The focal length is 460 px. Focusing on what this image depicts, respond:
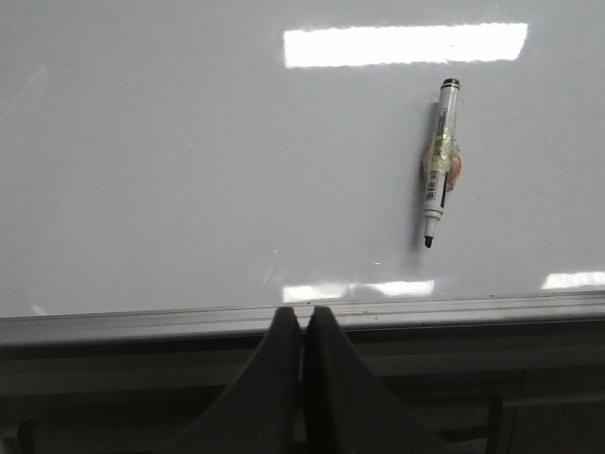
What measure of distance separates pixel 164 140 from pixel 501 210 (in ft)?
0.870

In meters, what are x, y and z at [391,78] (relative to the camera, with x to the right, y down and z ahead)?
(0.073, -0.106, 0.384)

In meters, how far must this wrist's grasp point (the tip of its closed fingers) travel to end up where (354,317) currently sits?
0.227

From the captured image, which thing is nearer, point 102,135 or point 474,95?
point 102,135

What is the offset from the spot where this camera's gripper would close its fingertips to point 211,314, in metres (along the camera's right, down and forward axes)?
(-0.064, 0.041, 0.209)

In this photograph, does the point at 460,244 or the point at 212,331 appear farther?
the point at 460,244

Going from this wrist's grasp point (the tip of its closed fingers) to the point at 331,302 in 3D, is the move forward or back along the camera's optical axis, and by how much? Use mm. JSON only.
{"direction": "forward", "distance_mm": 222}

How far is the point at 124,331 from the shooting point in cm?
31.5

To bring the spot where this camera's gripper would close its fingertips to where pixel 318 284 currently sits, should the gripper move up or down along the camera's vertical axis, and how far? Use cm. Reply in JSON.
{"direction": "down", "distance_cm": 2.3}

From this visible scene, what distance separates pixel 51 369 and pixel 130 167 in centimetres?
15.0

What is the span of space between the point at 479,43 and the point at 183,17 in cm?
24.8

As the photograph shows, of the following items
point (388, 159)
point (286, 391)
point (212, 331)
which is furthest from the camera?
point (388, 159)

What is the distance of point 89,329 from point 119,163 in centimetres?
11.9

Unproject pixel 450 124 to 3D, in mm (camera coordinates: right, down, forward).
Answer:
(114, -65, 362)

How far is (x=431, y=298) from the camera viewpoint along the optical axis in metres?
0.347

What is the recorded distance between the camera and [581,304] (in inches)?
13.83

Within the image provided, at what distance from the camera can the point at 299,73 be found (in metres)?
0.378

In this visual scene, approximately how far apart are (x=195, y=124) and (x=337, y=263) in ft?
0.500

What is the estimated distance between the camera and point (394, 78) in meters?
0.385

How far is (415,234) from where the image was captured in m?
0.355

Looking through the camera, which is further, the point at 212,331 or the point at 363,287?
the point at 363,287

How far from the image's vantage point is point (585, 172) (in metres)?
0.380

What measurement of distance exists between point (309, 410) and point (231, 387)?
2.5 cm

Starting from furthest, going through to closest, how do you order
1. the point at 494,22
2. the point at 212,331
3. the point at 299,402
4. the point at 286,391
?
the point at 494,22
the point at 212,331
the point at 299,402
the point at 286,391

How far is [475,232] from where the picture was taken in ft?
1.182

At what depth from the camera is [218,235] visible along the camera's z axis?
34.1 centimetres

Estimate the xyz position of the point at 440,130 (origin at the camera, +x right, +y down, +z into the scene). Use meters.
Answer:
(0.106, -0.059, 0.359)
